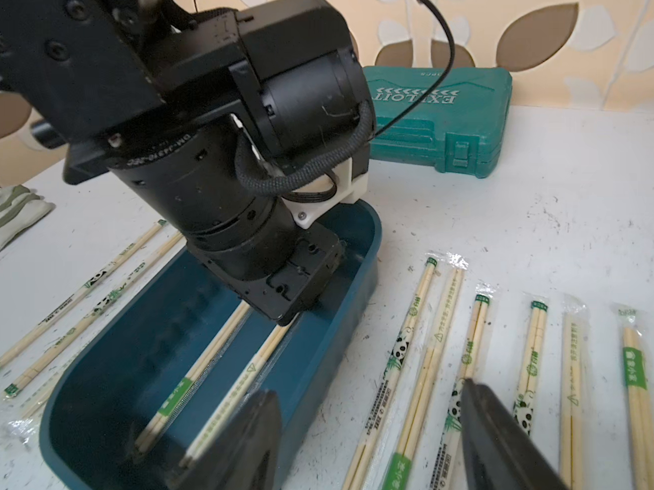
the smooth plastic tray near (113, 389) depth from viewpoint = 26cm
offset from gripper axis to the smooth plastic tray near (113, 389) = left 19cm, down 14cm
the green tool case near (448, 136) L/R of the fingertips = right
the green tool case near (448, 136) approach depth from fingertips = 33cm
